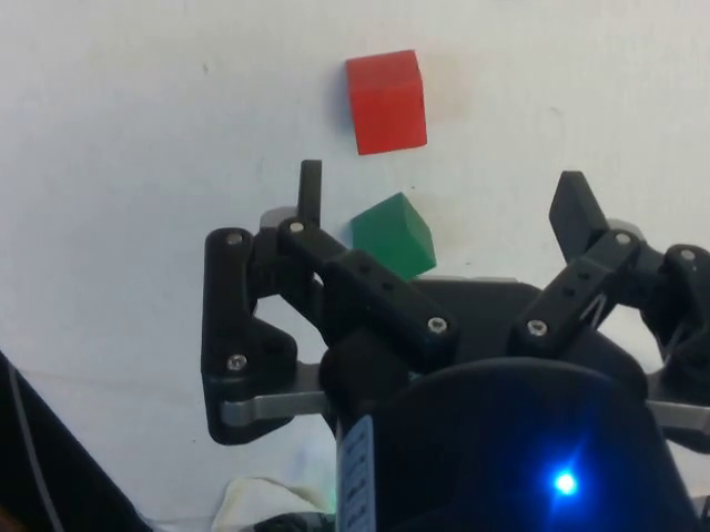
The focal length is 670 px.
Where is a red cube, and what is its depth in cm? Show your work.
Pixel: (385, 89)
Endpoints: (380, 54), (394, 148)
Span in the image = √((394 − 380)² + (148 − 54)²) = 95 px
True span ≈ 6.6 cm
Depth = focal length × true span / span in the image = 670 × 6.6 / 95 = 46.5 cm
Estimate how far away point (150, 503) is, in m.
0.864
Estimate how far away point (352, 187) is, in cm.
55.1
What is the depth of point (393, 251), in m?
0.532
